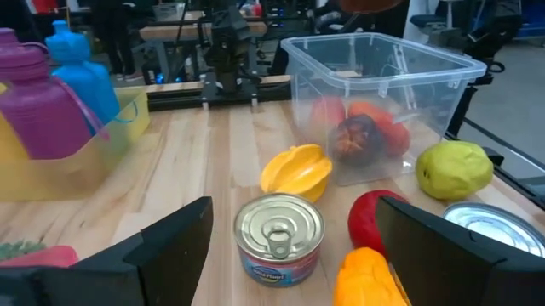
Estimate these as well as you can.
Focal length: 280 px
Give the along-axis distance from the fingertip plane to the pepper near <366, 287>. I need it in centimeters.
5.8 cm
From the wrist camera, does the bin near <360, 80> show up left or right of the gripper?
right
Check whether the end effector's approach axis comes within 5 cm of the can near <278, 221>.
no
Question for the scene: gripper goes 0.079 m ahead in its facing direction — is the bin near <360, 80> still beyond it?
yes
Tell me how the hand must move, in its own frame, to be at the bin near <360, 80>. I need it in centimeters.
7.8 cm right, 3.2 cm up and 19.6 cm forward
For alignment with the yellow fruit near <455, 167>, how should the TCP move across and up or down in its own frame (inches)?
7.5 in right and 2.4 in down
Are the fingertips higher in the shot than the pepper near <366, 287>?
yes
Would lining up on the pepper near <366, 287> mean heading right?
yes
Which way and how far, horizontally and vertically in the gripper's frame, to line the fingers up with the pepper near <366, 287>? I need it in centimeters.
5.7 cm right and 10.3 cm down
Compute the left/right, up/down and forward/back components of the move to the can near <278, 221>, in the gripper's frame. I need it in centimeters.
0.6 cm left, 9.3 cm down and 12.9 cm forward
